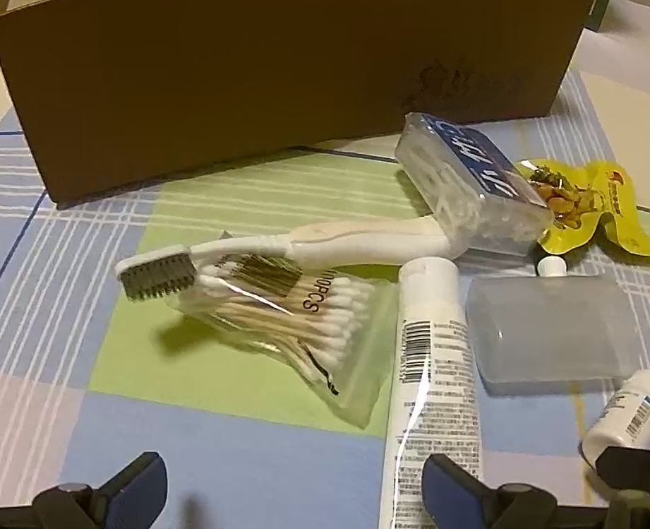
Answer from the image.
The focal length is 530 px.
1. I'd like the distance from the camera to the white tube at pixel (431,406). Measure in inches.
7.3 inches
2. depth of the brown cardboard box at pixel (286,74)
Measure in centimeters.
25.3 centimeters
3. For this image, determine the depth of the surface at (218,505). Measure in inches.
6.8 inches
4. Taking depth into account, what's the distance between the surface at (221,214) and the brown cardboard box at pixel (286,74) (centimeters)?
7.9 centimeters
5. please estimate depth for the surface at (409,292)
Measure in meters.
0.214 meters
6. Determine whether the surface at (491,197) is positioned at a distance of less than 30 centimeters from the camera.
Yes
